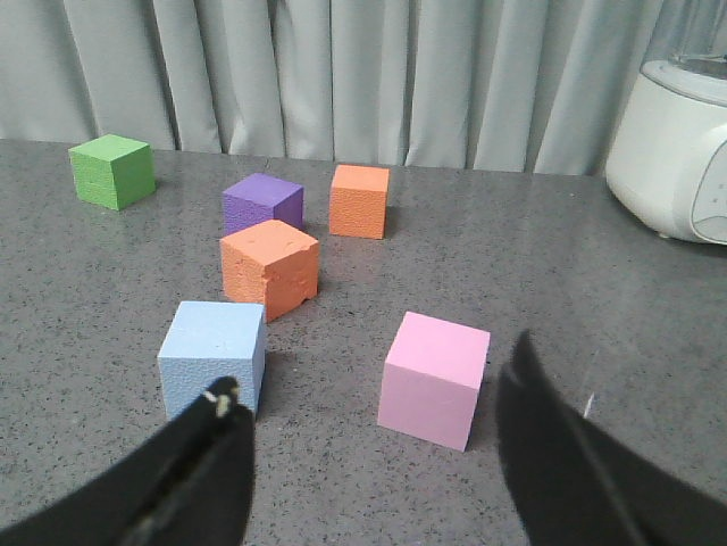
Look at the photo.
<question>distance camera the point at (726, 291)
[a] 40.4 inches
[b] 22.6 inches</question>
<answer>[b]</answer>
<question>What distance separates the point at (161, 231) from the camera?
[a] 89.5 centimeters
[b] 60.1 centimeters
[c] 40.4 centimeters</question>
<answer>[b]</answer>
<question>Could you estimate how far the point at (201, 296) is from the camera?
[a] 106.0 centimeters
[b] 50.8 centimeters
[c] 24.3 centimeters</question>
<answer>[b]</answer>
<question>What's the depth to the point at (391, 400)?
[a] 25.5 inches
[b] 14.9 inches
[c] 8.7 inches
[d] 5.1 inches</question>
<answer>[b]</answer>
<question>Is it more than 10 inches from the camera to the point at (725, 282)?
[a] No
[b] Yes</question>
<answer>[b]</answer>
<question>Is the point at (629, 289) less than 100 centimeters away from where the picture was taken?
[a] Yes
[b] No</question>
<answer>[a]</answer>
